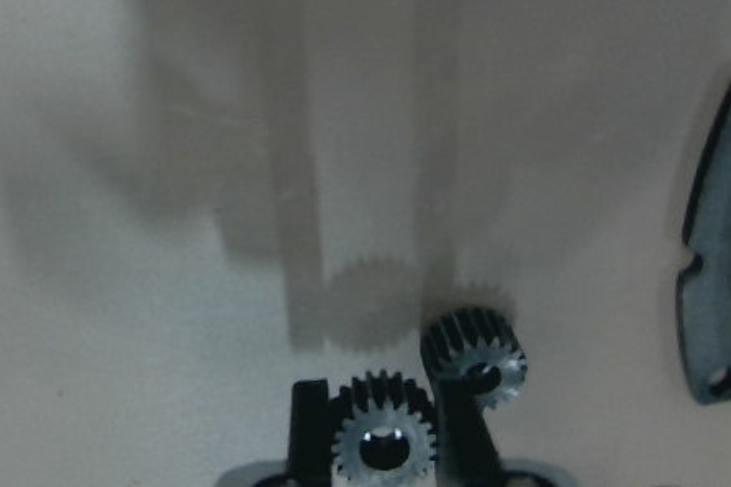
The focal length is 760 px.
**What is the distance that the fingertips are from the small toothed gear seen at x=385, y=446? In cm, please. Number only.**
0.5

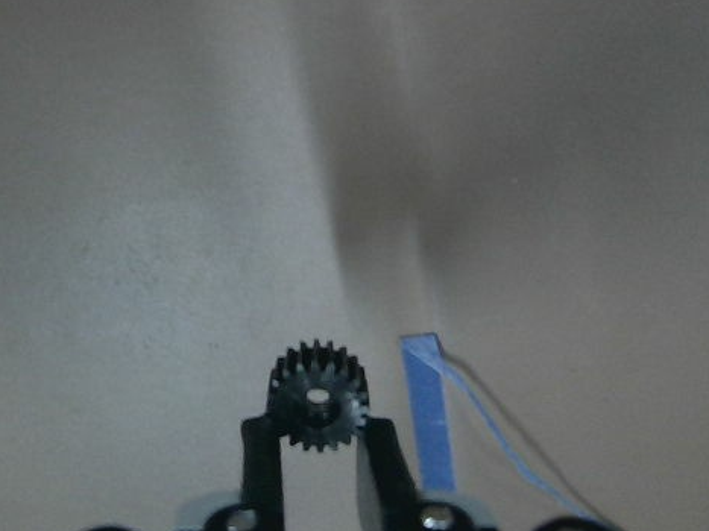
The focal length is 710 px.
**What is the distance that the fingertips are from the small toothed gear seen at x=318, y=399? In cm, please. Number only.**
1.5

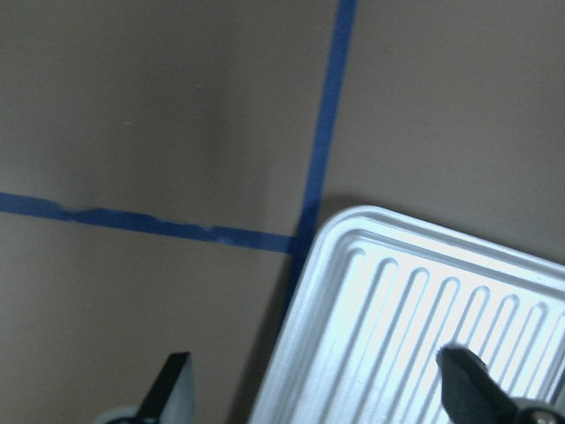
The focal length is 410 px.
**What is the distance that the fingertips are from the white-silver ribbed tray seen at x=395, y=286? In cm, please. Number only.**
9.2

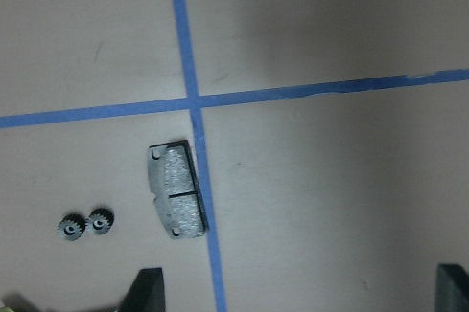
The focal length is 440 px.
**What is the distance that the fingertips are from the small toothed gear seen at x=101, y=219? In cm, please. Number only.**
27.6

